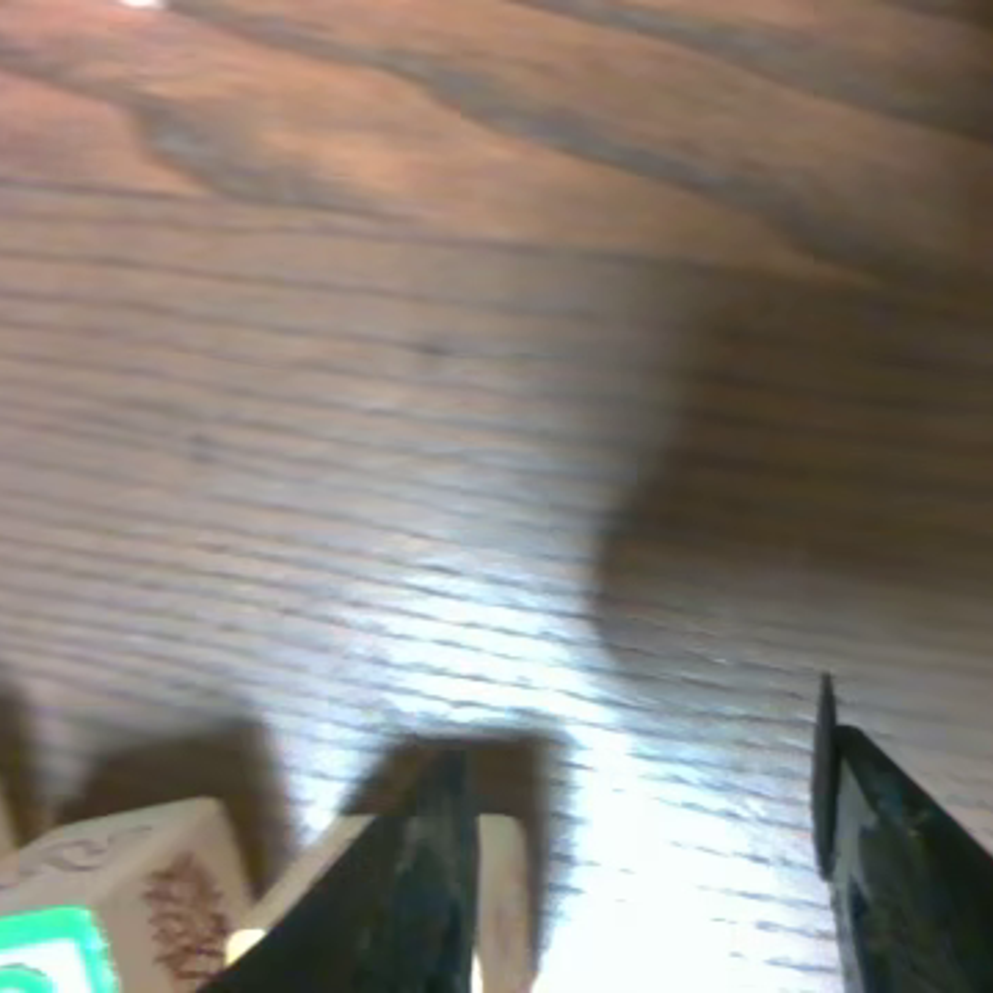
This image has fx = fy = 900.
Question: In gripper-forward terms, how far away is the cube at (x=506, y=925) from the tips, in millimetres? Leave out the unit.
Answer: 18

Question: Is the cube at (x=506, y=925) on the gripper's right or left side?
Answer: left

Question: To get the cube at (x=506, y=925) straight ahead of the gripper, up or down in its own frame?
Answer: down

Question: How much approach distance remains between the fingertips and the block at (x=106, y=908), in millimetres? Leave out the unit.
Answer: 7

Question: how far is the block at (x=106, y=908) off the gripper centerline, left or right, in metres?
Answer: left by 0.06

